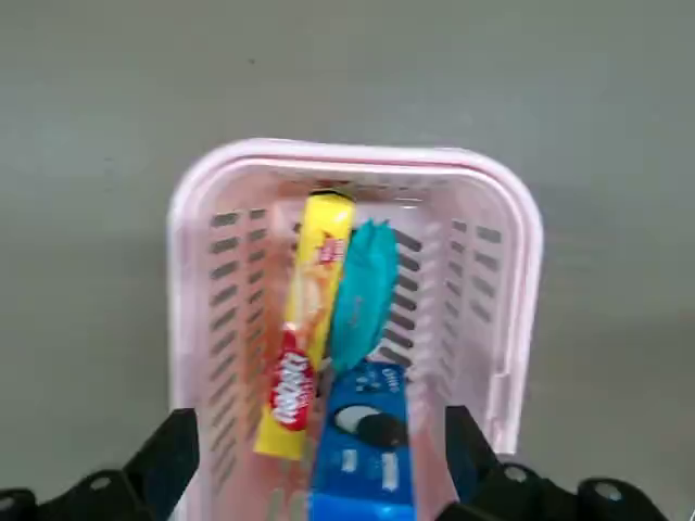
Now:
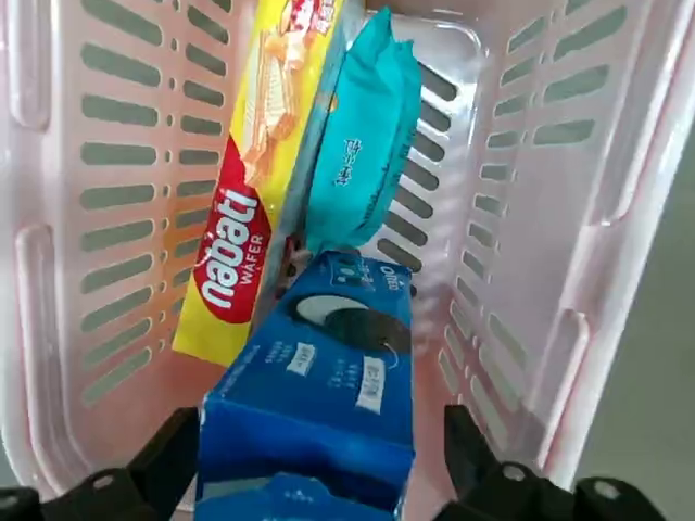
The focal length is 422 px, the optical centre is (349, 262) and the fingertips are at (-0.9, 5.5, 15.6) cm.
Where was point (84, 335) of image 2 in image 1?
[211, 455]
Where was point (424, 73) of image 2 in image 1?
[398, 235]
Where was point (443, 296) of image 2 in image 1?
[430, 384]
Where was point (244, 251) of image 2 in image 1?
[300, 387]
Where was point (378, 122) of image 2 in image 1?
[372, 287]
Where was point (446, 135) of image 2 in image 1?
[418, 274]
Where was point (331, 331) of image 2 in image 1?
[361, 437]
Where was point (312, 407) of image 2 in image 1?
[363, 491]
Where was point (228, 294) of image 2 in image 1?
[291, 414]
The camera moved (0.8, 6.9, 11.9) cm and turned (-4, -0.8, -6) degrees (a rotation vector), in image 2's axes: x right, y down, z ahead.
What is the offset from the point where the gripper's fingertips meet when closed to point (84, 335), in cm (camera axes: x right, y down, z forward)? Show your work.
Same point in image 1: (211, 455)
Lens distortion: small
With the camera's turn undone = (211, 455) rotated by (4, 0.8, 6) degrees = (204, 405)
Parallax in x = 204 - 84 = 120 px
Pixels from centre = 204 - 349 = -145 px
Depth = (focal length * move right - pixels from centre * move ahead) / parallax = (422 * 0.8 - (-145) * 11.9) / 120 = (337.6 - (-1725.5)) / 120 = 2063.1 / 120 = 17.2 cm
Right of the camera = (x - centre x) * depth / focal length = (84 - 349) * 17.2 / 422 = -10.8 cm
Down from the camera = (y - centre y) * depth / focal length = (335 - 262) * 17.2 / 422 = 3.0 cm
Offset = (right, down, depth) - fingertips = (-10.8, 3.0, 17.2) - (-0.9, 5.5, 15.6) = (-9.9, -2.5, 1.6) cm
Is that point where the fingertips would close? no
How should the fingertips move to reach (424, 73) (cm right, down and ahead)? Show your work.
Same point in image 1: (398, 235)
Lens distortion: small
With the camera's turn undone = (398, 235) rotated by (4, 0.8, 6) degrees = (408, 211)
Parallax in y = 211 - 73 = 138 px
Pixels from centre = 211 - 262 = -51 px
Depth = (focal length * move down - pixels from centre * move ahead) / parallax = (422 * 6.9 - (-51) * 11.9) / 138 = (2911.8 - (-606.9)) / 138 = 3518.7 / 138 = 25.5 cm
Right of the camera = (x - centre x) * depth / focal length = (424 - 349) * 25.5 / 422 = 4.5 cm
Down from the camera = (y - centre y) * depth / focal length = (73 - 262) * 25.5 / 422 = -11.4 cm
Offset = (right, down, depth) - fingertips = (4.5, -11.4, 25.5) - (-0.9, 5.5, 15.6) = (5.4, -16.9, 9.9) cm
Is that point where the fingertips would close? no
